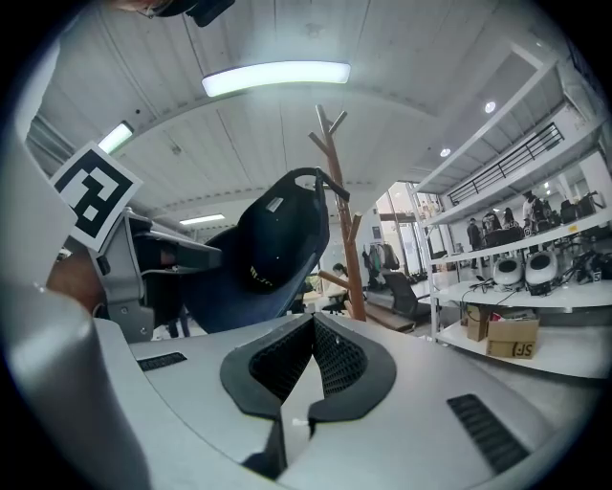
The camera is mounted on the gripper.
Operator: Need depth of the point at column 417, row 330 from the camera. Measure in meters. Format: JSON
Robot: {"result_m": 1.646}
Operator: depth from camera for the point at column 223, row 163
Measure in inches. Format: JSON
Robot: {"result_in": 75.1}
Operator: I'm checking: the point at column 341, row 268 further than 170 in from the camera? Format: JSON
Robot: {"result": false}
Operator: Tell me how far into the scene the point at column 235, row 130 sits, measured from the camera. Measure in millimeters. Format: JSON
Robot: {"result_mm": 1415}
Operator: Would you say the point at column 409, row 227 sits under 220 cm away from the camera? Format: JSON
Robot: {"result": false}
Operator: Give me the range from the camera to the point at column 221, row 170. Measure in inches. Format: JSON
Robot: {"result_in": 80.8}
